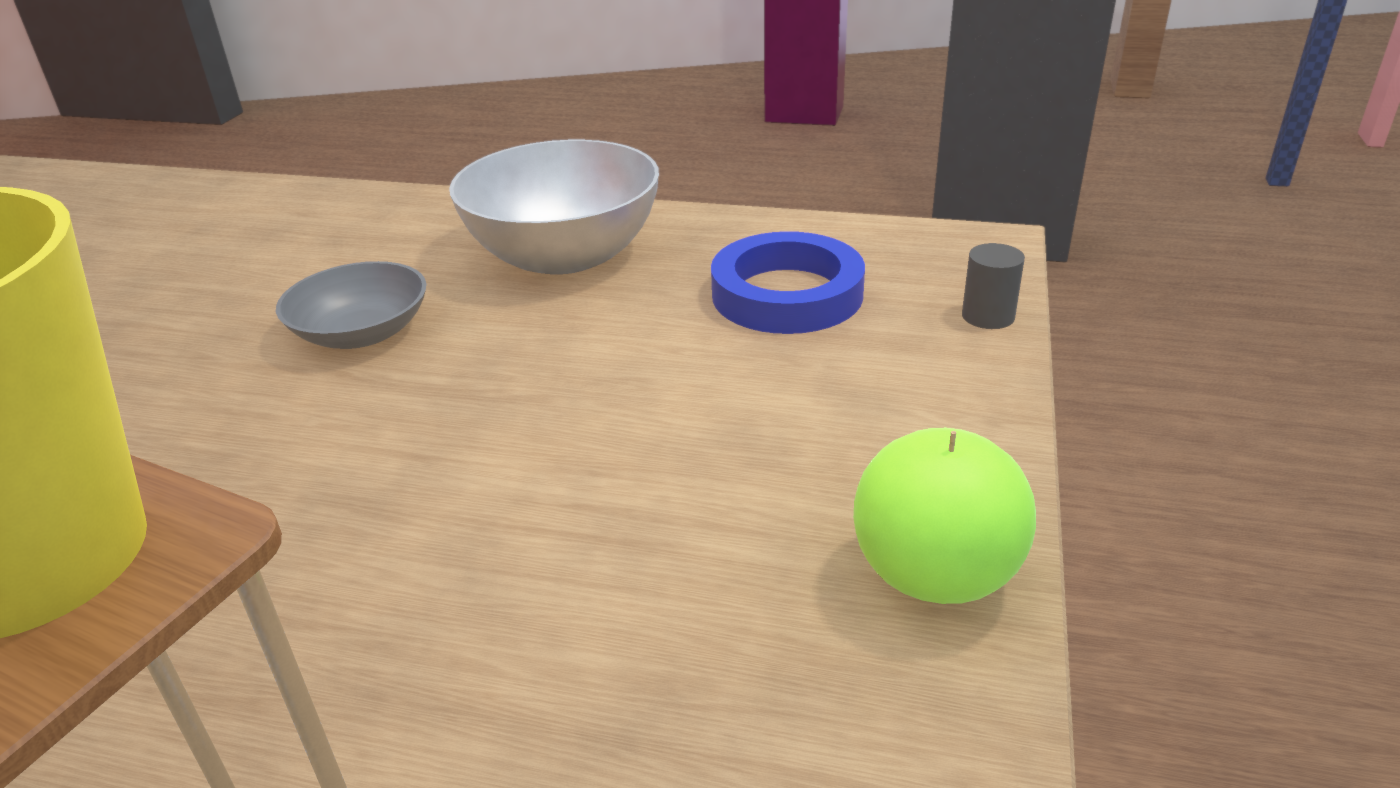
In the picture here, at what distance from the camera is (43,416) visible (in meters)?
0.23

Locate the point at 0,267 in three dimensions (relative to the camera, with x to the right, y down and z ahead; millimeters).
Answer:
(-180, -32, 259)

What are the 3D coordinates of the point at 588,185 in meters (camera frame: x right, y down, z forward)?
(-0.093, -0.174, 0.840)

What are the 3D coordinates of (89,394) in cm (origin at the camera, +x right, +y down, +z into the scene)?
(-14.5, 0.0, 24.0)

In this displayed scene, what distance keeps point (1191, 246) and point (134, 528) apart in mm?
2422

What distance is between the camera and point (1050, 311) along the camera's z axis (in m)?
2.09

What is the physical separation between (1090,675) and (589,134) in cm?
223.3

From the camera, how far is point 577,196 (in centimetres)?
84.1

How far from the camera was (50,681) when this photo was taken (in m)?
0.23

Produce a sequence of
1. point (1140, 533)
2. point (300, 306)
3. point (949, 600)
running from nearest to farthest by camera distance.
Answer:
point (949, 600)
point (300, 306)
point (1140, 533)

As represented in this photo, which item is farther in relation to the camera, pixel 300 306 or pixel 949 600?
pixel 300 306

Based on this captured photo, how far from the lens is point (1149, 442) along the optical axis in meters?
1.72

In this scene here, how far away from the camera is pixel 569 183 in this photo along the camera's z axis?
0.84 m

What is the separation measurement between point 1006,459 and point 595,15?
3.27 m

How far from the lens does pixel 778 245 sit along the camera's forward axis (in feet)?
2.48

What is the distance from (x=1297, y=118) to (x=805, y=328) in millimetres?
2309

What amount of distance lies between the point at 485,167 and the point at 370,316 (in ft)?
0.54

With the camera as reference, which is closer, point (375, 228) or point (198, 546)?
point (198, 546)

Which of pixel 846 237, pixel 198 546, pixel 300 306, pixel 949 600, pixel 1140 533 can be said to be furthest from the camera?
pixel 1140 533

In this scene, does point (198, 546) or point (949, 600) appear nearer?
point (198, 546)

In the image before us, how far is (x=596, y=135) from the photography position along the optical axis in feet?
9.95

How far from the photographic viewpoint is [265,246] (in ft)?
2.75

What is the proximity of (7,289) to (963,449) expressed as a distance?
36.5cm
